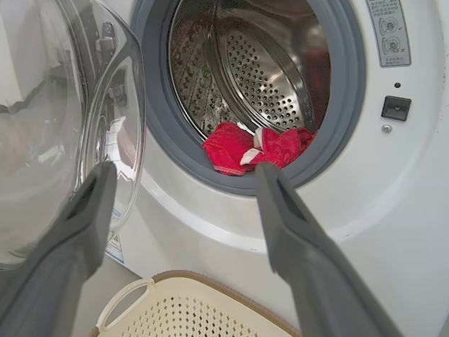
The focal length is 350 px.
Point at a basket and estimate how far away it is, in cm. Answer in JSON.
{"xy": [192, 327], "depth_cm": 62.3}
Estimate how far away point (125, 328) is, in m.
0.554
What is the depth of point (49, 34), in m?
0.309
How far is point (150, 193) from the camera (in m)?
0.615
